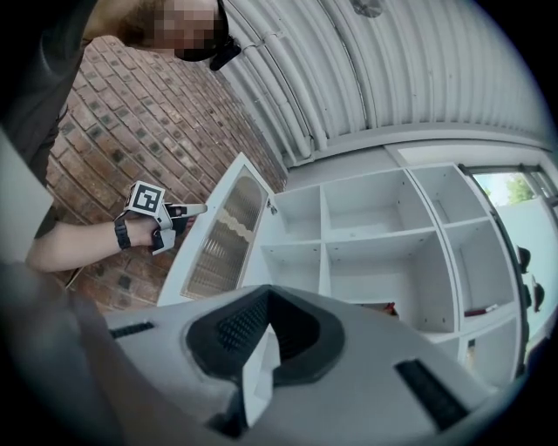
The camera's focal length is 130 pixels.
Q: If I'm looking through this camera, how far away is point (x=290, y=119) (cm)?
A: 84.8
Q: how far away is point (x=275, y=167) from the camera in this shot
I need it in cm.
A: 114.3
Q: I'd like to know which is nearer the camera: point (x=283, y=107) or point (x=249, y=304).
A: point (x=249, y=304)
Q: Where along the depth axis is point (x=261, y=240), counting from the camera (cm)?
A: 61.3
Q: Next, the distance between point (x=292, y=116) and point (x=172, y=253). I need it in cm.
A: 112.0
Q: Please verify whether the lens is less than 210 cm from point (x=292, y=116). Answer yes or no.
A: Yes
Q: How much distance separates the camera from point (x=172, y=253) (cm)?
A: 37.3
